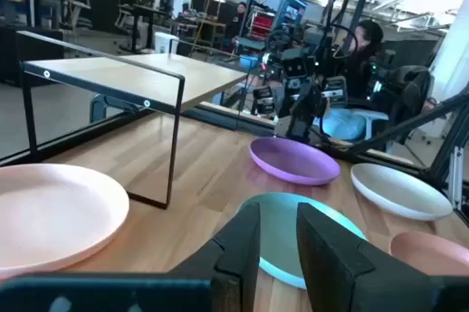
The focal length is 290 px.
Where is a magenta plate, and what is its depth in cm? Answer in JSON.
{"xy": [292, 161], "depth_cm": 65.0}
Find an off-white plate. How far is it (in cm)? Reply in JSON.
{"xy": [393, 189], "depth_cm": 64.7}
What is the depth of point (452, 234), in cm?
52.2
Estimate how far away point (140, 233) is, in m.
0.345
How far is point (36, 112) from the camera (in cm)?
271.3
